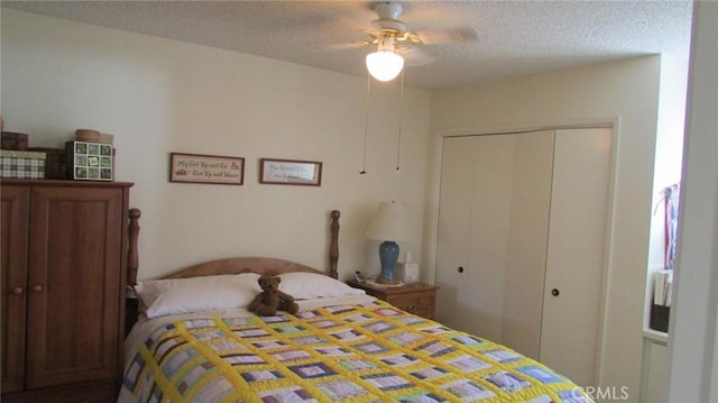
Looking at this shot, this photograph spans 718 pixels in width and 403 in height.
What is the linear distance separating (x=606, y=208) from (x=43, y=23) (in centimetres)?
357

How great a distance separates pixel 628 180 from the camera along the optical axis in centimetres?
307

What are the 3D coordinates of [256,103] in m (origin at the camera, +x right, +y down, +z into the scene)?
(-0.73, -0.70, 3.50)

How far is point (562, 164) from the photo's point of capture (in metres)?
3.44

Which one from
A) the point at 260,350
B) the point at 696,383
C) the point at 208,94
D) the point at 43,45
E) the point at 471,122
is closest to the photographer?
the point at 696,383

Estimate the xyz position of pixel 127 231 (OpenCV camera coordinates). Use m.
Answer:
(-1.32, 0.17, 2.79)

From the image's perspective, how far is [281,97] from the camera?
11.8 ft

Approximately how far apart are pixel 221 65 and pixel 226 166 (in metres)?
0.69

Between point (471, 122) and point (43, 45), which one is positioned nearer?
point (43, 45)

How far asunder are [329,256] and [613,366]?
2092 millimetres

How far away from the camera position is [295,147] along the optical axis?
3693 millimetres

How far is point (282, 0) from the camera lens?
2.36m

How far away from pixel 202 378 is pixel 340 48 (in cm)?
213

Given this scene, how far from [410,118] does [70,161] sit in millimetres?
2661

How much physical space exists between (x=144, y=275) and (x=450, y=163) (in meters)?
2.58

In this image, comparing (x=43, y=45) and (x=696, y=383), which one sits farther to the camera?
(x=43, y=45)

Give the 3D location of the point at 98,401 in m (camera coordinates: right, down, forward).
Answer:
(-1.40, 1.07, 2.63)

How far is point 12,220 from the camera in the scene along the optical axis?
2.36 meters

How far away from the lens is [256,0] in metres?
2.38

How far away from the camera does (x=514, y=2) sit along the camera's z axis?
2232 mm

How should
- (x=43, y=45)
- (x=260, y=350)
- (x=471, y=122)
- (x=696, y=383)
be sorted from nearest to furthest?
(x=696, y=383), (x=260, y=350), (x=43, y=45), (x=471, y=122)

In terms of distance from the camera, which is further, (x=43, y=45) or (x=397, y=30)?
(x=43, y=45)

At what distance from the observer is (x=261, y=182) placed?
140 inches
